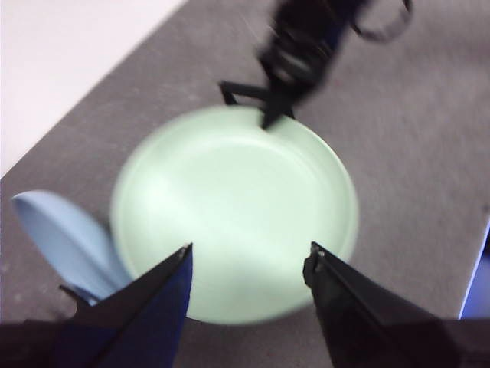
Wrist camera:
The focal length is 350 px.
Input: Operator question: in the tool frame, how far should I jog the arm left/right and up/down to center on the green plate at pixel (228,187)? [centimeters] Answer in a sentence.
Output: To center the green plate at pixel (228,187) on the tool axis, the gripper moves 2 centimeters to the left and 5 centimeters down.
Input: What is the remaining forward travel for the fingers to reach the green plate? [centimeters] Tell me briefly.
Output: The green plate: 21 centimeters.
